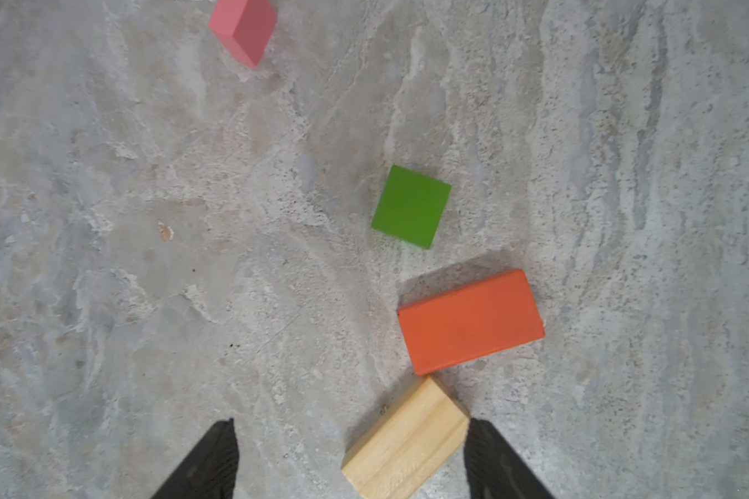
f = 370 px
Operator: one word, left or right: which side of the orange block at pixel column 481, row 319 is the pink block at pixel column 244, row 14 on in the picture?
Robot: left
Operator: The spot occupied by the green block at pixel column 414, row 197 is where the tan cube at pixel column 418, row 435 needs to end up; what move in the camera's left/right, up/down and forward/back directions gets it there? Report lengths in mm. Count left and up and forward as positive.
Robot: [1, 103, 5]
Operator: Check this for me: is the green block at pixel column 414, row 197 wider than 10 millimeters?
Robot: yes
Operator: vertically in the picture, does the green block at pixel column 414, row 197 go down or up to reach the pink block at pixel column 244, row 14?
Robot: up
